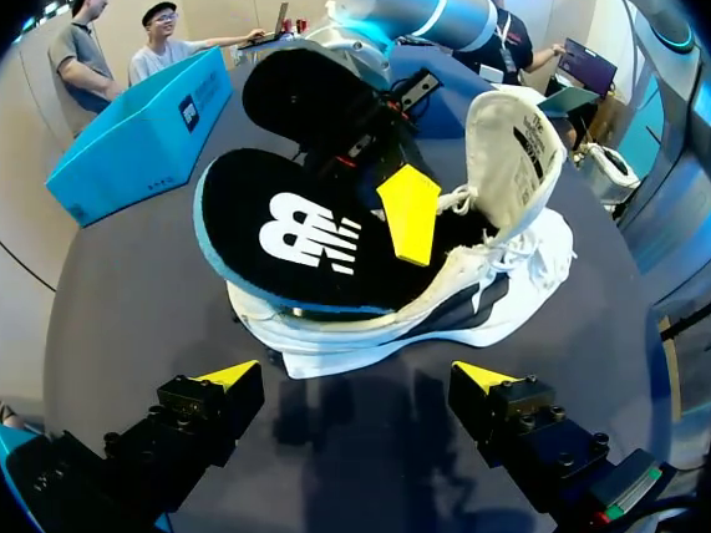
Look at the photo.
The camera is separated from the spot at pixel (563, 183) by 11.8 inches.
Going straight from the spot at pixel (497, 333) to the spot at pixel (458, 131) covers 12.7 inches.
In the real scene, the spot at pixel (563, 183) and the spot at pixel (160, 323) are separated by 22.2 inches, point to point.
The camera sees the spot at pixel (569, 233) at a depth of 7.2 inches.
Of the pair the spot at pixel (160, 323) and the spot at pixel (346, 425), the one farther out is the spot at pixel (160, 323).
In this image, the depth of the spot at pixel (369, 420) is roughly 6.8 inches.
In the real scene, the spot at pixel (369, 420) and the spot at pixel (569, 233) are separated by 9.4 inches, point to point.
